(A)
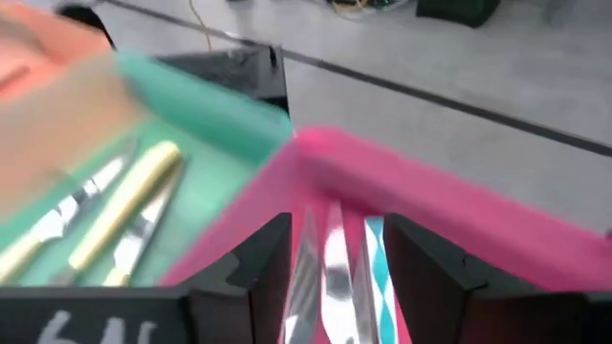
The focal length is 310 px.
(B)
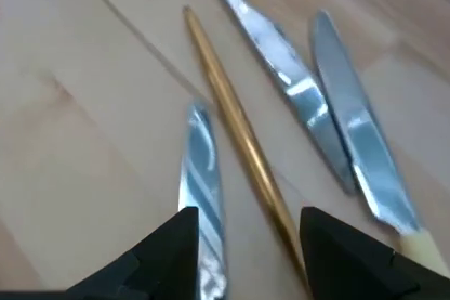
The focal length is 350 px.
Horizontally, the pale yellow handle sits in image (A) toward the left.
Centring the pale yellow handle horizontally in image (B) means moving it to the left.
